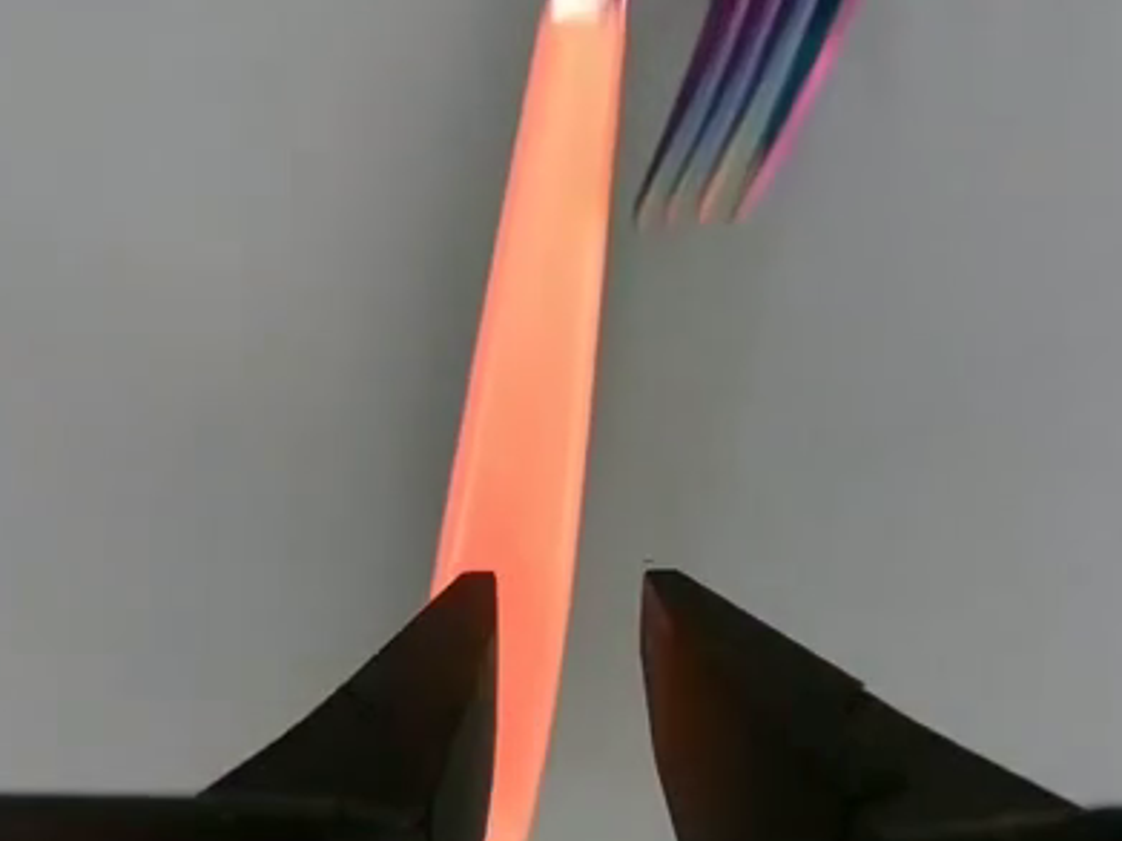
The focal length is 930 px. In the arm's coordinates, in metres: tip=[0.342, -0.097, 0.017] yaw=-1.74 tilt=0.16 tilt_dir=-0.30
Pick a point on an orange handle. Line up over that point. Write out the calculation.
Orange handle: pixel (529, 437)
Going straight down, the gripper lands at: (543, 534)
Offset right in the picture ≈ -0.003 m
Offset up in the picture ≈ 0.016 m
Picture right, in the arm's axes = (cos(yaw), sin(yaw)) = (cos(-1.74), sin(-1.74)) = (-0.168, -0.986)
Picture up, in the arm's axes = (-sin(yaw), cos(yaw)) = (0.986, -0.168)
Move = offset right × picture right + offset up × picture up = -0.003 × (-0.168, -0.986) + 0.016 × (0.986, -0.168) = (0.016, 0.000) m
New position = tip + move = (0.342, -0.097) + (0.016, 0.000) = (0.358, -0.097) m
Distance to move = √(0.016² + 0.000²) = 0.016 m
Lined up before moving (within 0.02 m)? 0.016 < 0.02, so yes
